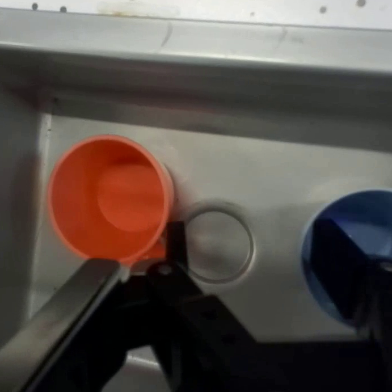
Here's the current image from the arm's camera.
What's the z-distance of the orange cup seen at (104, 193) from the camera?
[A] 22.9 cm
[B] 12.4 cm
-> A
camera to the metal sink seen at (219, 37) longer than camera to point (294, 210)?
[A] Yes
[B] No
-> B
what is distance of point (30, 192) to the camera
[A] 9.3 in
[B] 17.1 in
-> A
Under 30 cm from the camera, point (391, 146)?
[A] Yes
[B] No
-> A
